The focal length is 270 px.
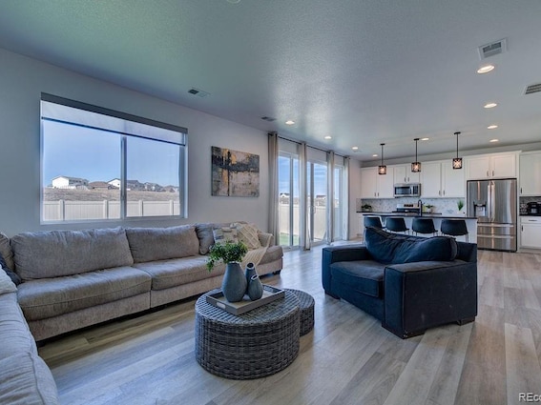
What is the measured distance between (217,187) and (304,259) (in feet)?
7.58

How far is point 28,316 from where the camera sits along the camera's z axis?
2109mm

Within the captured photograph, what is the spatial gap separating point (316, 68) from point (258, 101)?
1239mm

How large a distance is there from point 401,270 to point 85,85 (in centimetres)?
406

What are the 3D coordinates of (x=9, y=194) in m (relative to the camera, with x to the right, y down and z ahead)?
(-2.73, -0.08, 2.85)

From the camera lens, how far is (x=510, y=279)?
4.07 meters

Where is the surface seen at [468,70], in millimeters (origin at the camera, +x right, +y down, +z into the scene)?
(2197, -1464, 2967)

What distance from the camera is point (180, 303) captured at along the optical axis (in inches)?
126

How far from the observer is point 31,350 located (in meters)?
1.35

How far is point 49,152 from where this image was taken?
3171mm

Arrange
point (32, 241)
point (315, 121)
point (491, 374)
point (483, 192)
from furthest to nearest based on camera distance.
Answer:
point (483, 192)
point (315, 121)
point (32, 241)
point (491, 374)

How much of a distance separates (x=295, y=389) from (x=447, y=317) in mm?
1678

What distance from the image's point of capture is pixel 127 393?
1.69 meters

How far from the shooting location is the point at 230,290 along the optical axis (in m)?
2.09

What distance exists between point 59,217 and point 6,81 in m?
1.51

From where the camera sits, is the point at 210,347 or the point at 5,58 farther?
the point at 5,58

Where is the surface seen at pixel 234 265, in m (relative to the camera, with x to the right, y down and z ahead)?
(-0.28, 0.49, 2.11)

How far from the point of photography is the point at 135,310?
2733 mm

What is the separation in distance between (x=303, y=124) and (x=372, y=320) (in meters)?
3.64

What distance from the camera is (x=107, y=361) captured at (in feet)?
6.69

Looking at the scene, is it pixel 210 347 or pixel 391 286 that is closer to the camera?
pixel 210 347

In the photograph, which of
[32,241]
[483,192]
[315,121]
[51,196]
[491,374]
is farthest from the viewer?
[483,192]

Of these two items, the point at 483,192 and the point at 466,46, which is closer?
the point at 466,46
